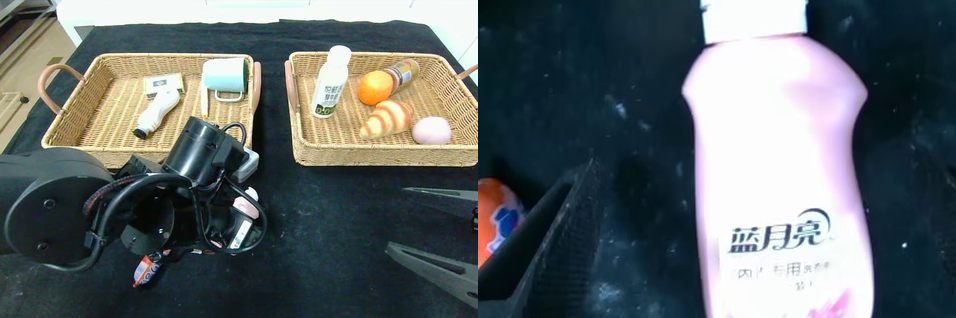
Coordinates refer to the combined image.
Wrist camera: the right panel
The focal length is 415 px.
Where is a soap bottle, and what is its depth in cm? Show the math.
Pixel: (771, 194)
Edges: (695, 158), (851, 152)
Apparent size = √((851 − 695)² + (158 − 152)²) = 156 px
Real size ≈ 4.5 cm
Distance from the camera = focal length × real size / apparent size = 415 × 4.5 / 156 = 12.0 cm
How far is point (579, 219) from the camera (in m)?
0.101
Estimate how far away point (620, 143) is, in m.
0.134
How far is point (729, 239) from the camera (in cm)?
11.8
